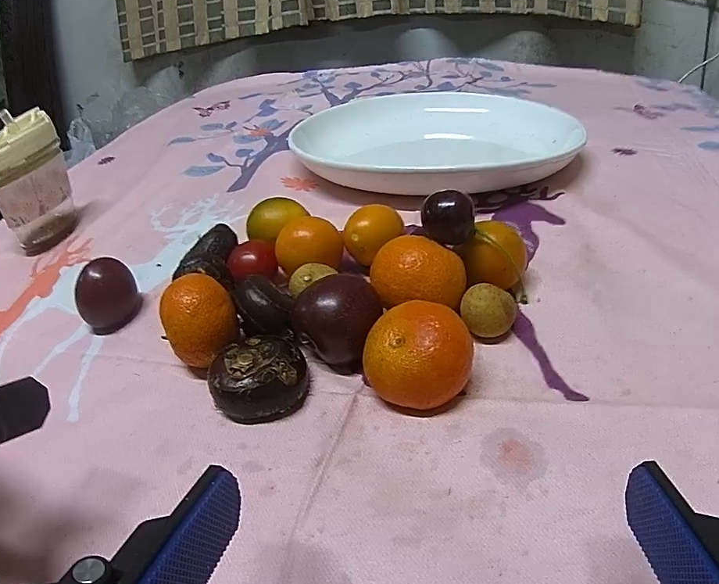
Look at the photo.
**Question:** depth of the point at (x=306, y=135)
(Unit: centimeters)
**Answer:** 43.0 cm

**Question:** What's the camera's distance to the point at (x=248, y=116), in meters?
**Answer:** 0.617 m

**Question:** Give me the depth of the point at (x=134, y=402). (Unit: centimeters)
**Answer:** 20.9 cm

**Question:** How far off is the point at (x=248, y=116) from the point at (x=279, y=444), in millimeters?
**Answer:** 545 mm

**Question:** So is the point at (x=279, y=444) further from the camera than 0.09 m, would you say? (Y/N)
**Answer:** Y

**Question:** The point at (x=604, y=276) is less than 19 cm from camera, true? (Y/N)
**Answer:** N

